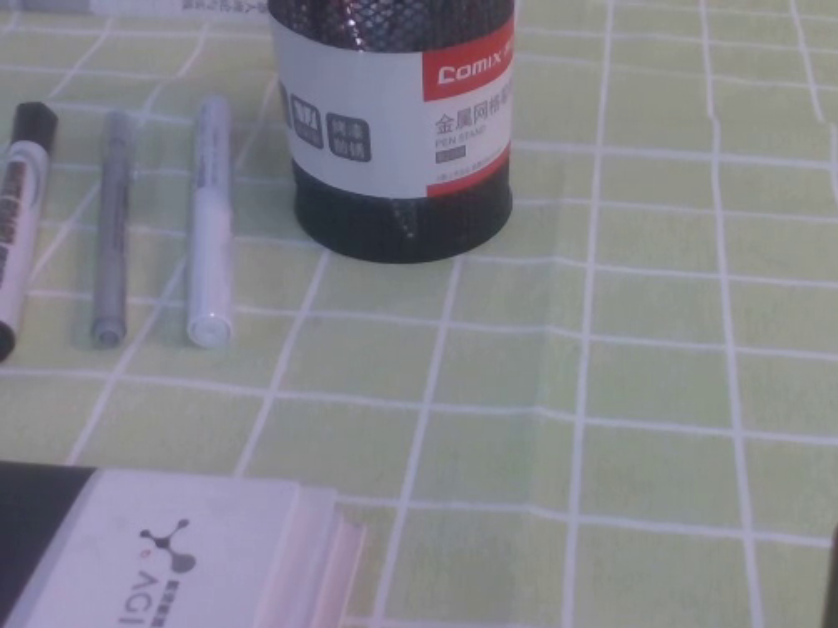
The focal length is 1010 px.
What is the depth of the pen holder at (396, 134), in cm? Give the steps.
True span ≈ 7.7 cm
Edges: (287, 131), (511, 131)
Span in the image = 511 - 287 = 224 px
Depth = focal length · true span / span in the image = 1010 · 7.7 / 224 = 34.7 cm
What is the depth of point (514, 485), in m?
0.285
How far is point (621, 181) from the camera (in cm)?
40.4
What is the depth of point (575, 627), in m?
0.252
